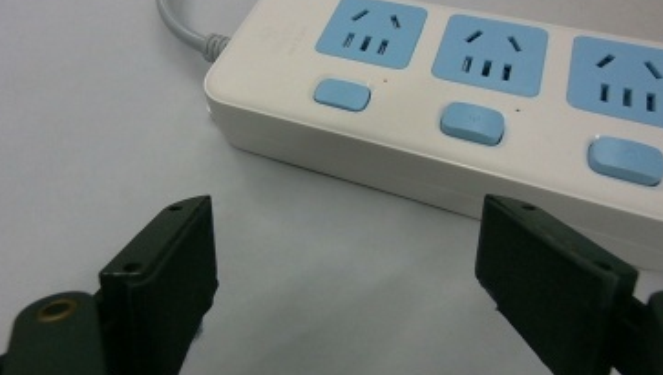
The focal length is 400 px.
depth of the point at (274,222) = 14.2 centimeters
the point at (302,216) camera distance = 14.2 centimeters
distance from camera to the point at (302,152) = 14.1 centimeters
